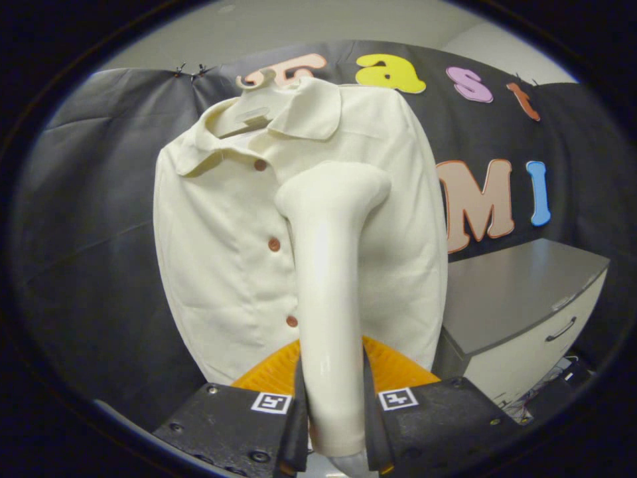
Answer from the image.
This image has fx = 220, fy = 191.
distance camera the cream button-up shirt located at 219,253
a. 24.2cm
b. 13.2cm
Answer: a.
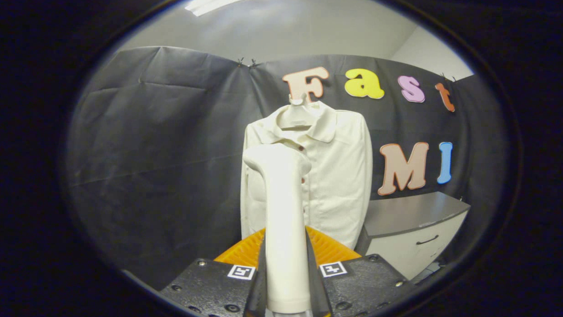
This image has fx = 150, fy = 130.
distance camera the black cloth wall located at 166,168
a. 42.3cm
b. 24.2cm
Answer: a.
